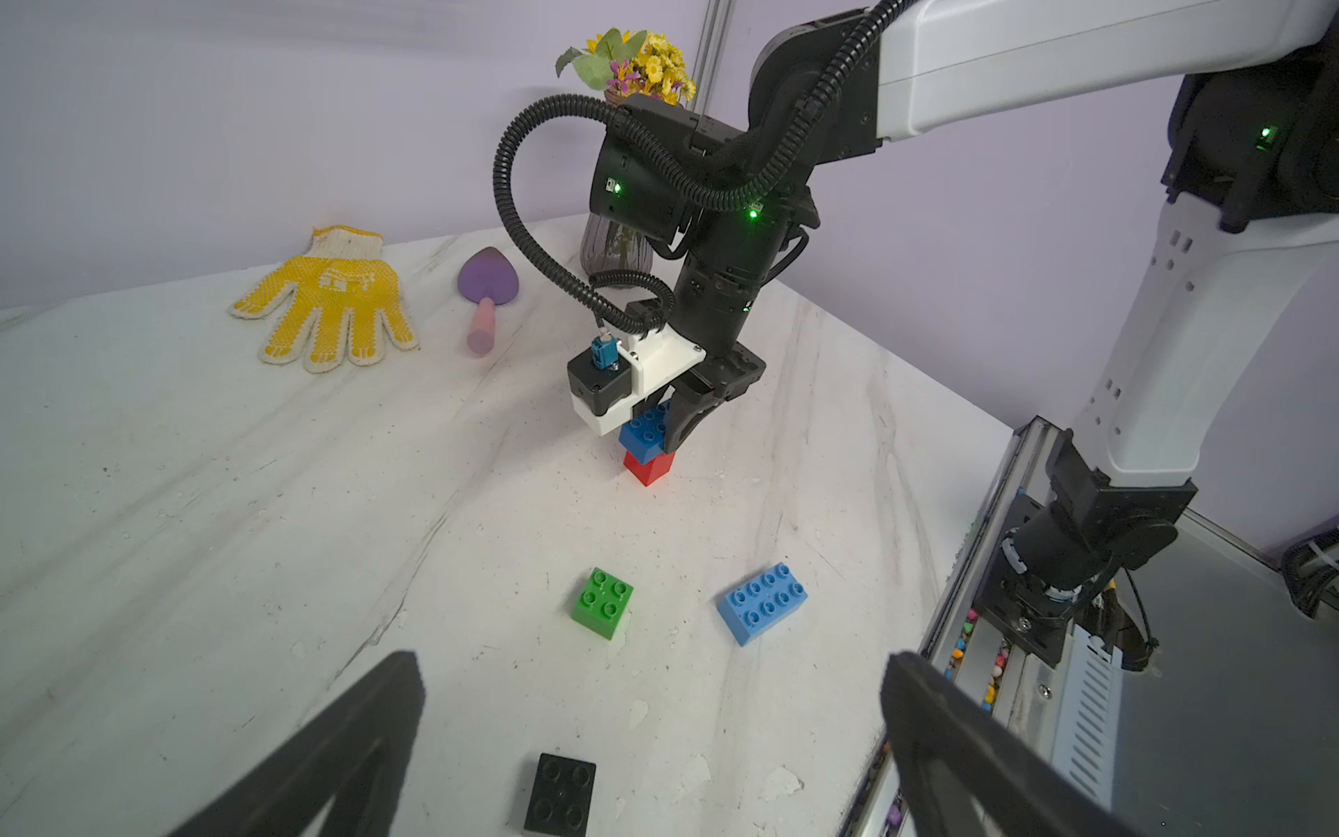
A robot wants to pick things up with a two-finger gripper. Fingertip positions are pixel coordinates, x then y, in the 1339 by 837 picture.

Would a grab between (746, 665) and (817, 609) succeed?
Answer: No

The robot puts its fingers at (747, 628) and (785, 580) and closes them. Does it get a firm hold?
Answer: No

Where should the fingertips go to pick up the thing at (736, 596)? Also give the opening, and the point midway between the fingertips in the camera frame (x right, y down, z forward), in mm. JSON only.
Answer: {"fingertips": [[739, 575], [784, 640]], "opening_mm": 54, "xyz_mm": [78, 143, 368]}

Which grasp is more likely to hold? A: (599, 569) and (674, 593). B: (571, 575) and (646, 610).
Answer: B

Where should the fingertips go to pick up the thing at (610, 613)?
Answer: [[569, 589], [635, 624]]

